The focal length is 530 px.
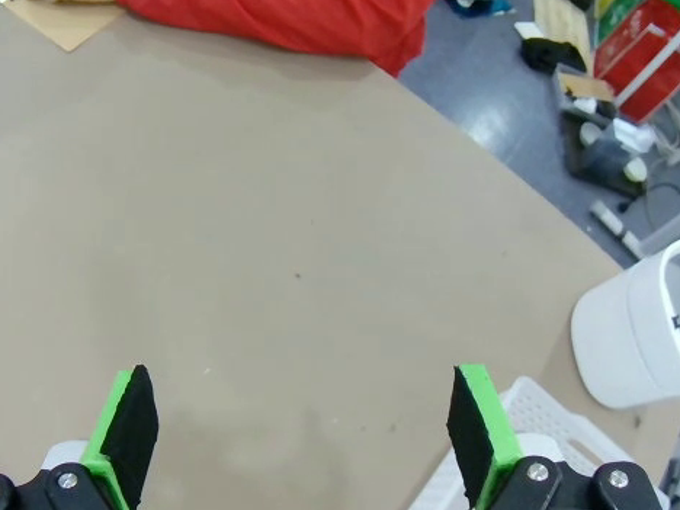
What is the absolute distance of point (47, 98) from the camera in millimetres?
459

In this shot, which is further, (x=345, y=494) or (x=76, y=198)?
(x=76, y=198)

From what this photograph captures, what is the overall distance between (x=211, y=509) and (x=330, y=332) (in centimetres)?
17.8

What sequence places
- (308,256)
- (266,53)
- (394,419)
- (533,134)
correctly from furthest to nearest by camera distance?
(533,134)
(266,53)
(308,256)
(394,419)

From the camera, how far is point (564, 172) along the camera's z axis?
1.785m

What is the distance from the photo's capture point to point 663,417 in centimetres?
49.2

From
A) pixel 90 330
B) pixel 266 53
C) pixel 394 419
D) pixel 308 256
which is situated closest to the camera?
pixel 90 330

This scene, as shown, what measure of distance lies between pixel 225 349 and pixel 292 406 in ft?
0.234

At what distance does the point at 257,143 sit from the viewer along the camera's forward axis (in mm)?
495

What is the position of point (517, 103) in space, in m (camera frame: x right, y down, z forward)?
(0.673, -0.560, 1.852)

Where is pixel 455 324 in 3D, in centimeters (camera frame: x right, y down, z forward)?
(10.6, 6.4, 47.6)

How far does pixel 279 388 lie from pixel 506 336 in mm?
219

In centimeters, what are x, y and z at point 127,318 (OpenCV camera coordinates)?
(-17.4, 5.4, 40.7)

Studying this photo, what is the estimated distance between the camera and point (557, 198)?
1.732m

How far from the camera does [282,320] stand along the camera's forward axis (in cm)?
44.0

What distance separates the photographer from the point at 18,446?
0.346 m

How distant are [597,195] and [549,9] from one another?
99.0 centimetres

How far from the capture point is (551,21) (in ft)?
6.936

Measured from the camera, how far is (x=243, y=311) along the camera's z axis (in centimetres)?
43.4

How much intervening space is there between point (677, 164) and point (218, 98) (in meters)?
2.247

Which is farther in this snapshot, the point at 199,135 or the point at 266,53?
the point at 266,53

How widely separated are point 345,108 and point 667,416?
19.55 inches

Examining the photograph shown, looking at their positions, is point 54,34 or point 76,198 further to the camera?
point 54,34
